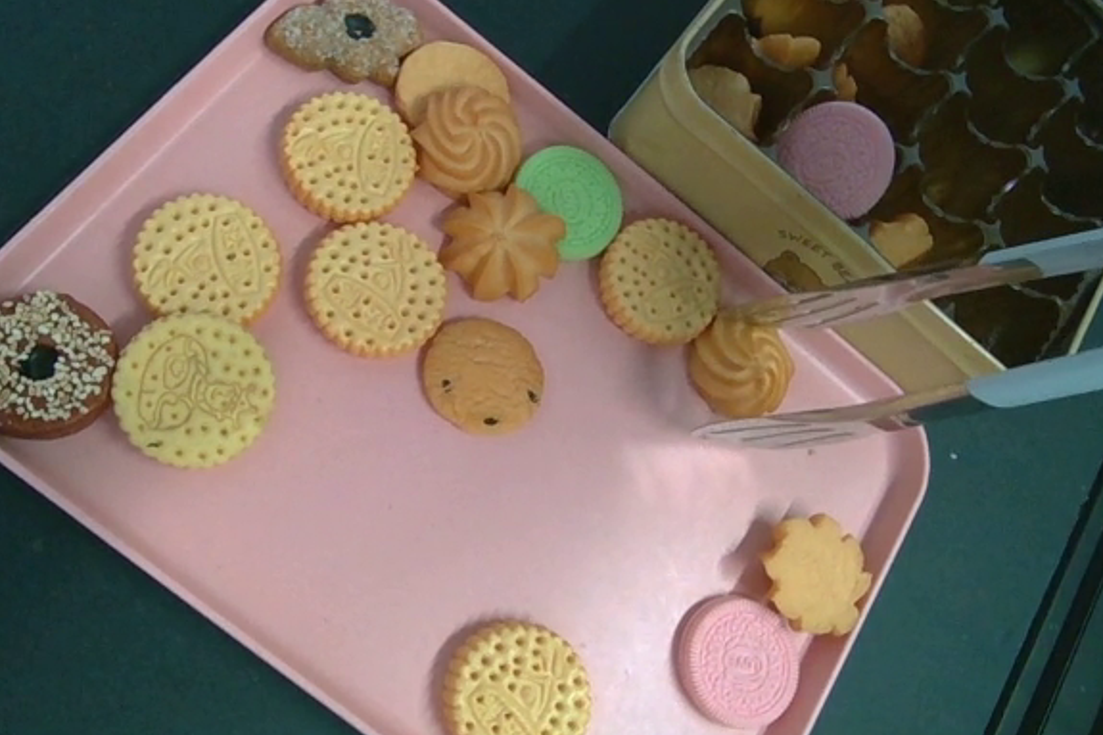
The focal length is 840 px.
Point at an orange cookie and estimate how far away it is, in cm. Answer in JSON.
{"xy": [348, 146], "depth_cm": 29.0}
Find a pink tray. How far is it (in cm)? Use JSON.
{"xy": [388, 530], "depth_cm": 27.5}
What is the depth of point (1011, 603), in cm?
33.8
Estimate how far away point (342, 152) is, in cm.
28.9
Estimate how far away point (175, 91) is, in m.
0.276
